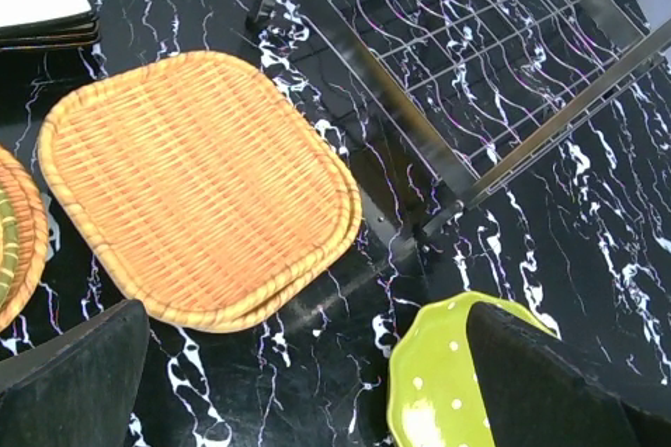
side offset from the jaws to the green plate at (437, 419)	9.4 cm to the right
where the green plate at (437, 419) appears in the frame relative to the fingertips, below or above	below
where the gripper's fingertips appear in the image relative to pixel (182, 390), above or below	above
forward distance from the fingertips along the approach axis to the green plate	9.4 cm
